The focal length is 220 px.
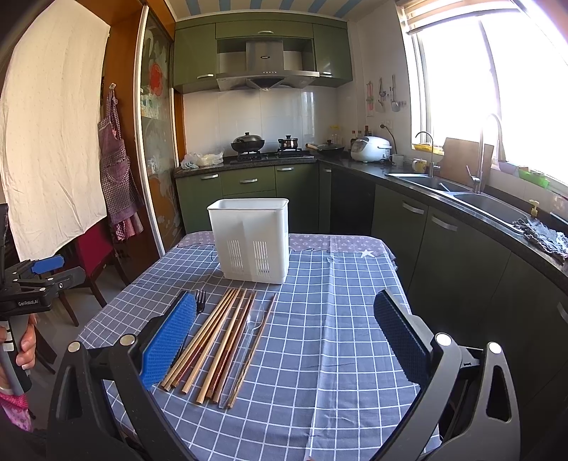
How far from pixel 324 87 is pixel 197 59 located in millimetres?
1429

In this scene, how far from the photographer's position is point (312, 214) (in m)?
2.084

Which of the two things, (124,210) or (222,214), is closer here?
(222,214)

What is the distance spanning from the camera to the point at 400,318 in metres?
0.080

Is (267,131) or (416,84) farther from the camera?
(267,131)

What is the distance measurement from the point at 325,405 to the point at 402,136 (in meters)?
1.815

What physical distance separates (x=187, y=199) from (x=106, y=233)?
795 mm

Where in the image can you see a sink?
(462, 198)

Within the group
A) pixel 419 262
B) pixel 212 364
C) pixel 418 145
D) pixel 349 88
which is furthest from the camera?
pixel 349 88

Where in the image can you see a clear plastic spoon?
(249, 339)

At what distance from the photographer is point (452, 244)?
603 millimetres

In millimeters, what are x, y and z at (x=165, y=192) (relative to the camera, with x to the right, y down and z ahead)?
(-909, -328, 1510)

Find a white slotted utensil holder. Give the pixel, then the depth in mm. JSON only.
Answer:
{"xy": [252, 240], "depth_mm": 389}

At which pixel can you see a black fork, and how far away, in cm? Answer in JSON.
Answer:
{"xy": [201, 301], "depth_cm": 38.2}

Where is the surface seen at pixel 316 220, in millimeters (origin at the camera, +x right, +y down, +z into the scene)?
(340, -138, 2118)

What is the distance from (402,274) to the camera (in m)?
0.933

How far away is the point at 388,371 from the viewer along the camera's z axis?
22.5 centimetres

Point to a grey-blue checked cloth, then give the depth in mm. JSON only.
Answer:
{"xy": [337, 319], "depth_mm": 328}

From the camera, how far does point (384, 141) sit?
1.506 m

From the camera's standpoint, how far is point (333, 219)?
1756mm

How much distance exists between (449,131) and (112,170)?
7.238 feet

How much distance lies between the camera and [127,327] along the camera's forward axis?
0.991 feet
